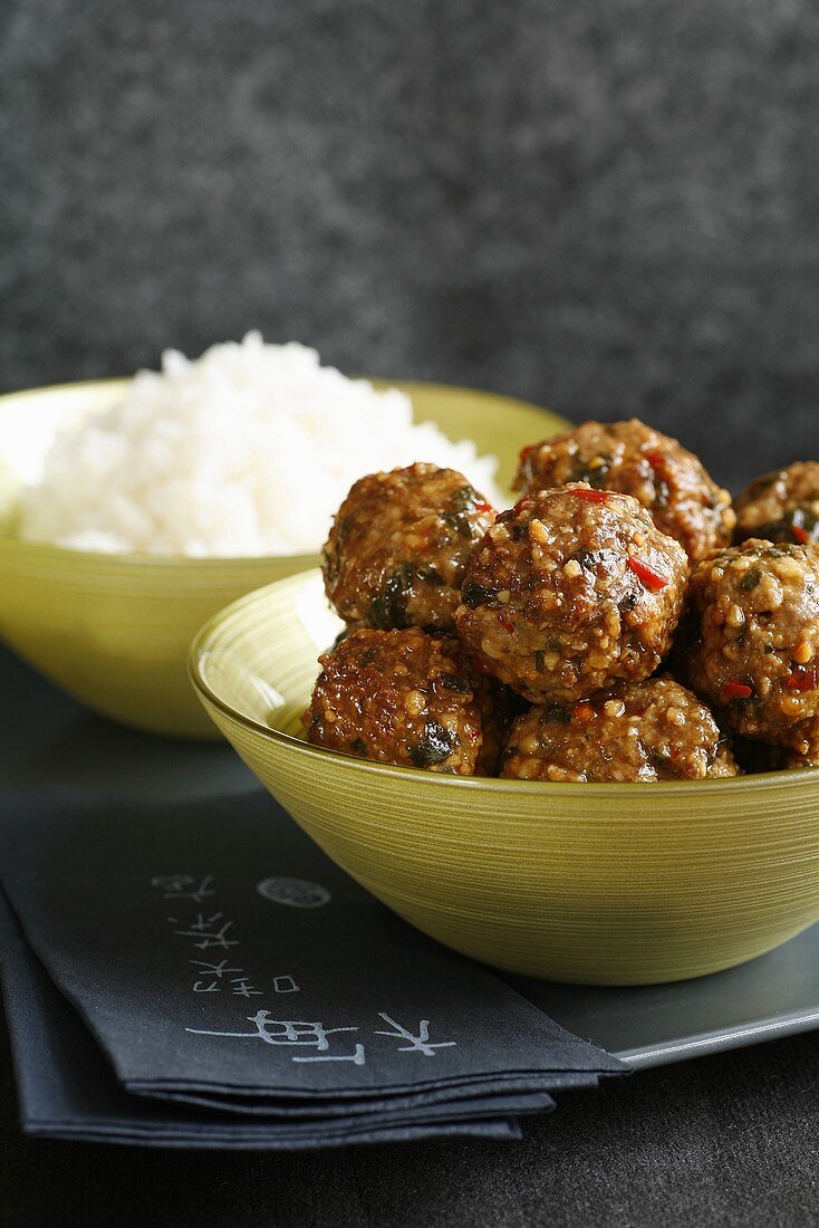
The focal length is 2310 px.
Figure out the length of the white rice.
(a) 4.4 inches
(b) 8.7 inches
(a)

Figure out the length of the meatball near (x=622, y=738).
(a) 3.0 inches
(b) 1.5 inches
(b)

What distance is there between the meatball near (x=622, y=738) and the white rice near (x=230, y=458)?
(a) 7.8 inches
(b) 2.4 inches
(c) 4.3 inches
(a)

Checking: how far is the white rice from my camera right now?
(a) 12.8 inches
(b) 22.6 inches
(b)

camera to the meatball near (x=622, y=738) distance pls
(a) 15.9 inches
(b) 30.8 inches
(a)

